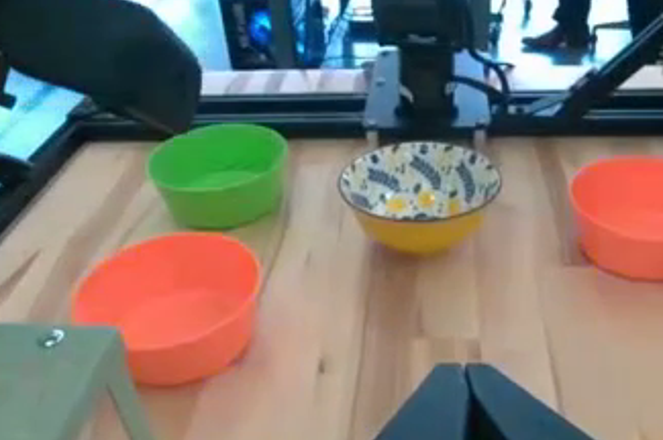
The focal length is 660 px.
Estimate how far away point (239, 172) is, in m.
0.609
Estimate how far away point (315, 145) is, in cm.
67.1
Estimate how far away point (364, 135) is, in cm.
67.9
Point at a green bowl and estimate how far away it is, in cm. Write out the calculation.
Position in the image: (219, 163)
Edges: (149, 177), (282, 177)
Size in the image = 282 - 149 = 133 px
True size ≈ 11.4 cm
Distance from the camera = focal length × true size / size in the image = 660 × 11.4 / 133 = 56.6 cm
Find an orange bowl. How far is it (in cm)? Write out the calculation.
Position in the image: (172, 288)
Edges: (72, 308), (253, 308)
Size in the image = 253 - 72 = 181 px
True size ≈ 11.9 cm
Distance from the camera = focal length × true size / size in the image = 660 × 11.9 / 181 = 43.4 cm
